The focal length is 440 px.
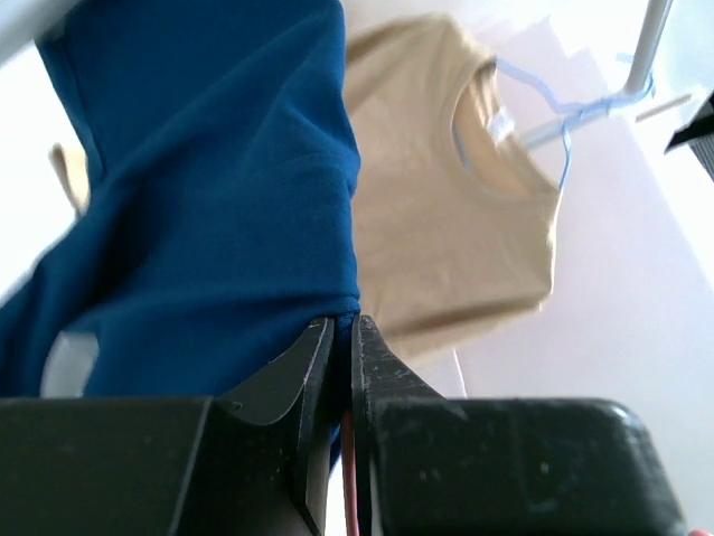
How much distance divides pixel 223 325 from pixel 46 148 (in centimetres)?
31.7

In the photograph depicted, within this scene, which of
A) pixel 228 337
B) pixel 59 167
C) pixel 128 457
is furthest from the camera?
pixel 59 167

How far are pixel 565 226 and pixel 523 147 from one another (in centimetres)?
19.6

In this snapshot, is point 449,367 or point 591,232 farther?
point 449,367

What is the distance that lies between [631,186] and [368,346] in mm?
667

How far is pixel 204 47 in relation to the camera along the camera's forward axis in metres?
0.194

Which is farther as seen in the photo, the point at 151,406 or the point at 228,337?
the point at 228,337

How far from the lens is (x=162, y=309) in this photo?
0.155 m

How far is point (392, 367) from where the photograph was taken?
9.5 centimetres

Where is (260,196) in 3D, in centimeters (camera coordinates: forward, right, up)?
(15.7, -3.5, 2.6)

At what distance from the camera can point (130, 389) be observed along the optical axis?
0.523 feet

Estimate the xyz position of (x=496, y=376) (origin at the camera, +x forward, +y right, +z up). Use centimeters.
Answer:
(69.7, 22.3, -17.4)

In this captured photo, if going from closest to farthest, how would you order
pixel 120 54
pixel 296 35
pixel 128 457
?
pixel 128 457 < pixel 296 35 < pixel 120 54

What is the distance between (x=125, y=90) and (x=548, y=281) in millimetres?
469

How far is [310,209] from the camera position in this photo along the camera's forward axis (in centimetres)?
15.2

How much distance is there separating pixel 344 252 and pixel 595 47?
0.752 meters

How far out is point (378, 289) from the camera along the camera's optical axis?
0.571 metres

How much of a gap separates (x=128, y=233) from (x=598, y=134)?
68.4cm

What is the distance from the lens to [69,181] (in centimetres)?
36.1

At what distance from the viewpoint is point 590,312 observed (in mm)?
641

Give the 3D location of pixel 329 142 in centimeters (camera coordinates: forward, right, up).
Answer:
(16.0, -1.0, 4.5)

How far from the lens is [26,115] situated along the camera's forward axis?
1.158 ft
